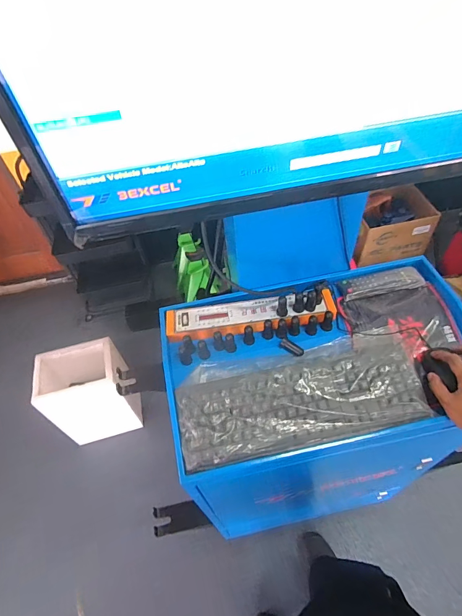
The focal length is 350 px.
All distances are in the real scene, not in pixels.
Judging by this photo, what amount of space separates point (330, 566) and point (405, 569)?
2.164 feet

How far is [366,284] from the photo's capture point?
74.6cm

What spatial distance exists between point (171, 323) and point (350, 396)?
0.37 meters

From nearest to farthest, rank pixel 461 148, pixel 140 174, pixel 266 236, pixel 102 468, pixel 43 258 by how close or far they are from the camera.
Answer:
pixel 140 174, pixel 461 148, pixel 266 236, pixel 102 468, pixel 43 258

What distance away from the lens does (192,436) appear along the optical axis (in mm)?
609

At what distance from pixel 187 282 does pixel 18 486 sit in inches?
47.17

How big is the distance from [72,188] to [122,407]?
1.24 metres

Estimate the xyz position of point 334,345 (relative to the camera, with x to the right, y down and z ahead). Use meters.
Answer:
(0.204, 0.073, 0.685)

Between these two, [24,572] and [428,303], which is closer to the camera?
[428,303]

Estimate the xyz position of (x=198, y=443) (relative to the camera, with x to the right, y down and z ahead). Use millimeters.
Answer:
(-57, 234, 603)

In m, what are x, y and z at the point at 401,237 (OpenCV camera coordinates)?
(0.947, -0.396, 1.940)

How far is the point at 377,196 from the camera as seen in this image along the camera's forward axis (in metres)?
2.11

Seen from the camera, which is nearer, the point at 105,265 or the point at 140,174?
the point at 140,174

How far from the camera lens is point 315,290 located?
683 millimetres

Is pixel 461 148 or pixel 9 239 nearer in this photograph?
pixel 461 148

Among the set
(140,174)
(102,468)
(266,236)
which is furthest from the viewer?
(102,468)

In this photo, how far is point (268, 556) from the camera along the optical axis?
1256 millimetres

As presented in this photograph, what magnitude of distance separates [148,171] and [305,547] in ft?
4.47

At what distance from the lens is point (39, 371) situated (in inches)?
54.22

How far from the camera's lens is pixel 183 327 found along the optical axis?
70.5cm

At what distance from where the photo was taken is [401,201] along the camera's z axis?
2071mm

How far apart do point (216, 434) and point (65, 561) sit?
1.31m

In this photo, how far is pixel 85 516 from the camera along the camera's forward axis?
151.5cm
